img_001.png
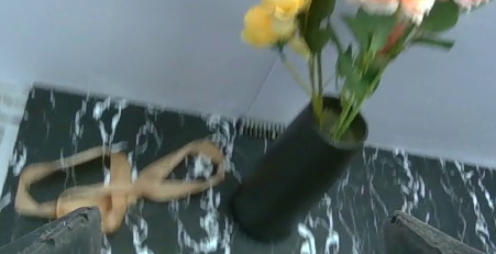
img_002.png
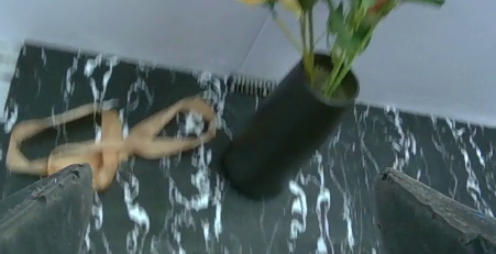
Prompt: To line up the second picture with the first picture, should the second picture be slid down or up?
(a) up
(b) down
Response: (b) down

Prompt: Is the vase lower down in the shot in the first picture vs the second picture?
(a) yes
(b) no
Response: (a) yes

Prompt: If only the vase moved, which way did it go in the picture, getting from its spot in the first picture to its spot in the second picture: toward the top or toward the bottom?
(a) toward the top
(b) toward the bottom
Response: (a) toward the top

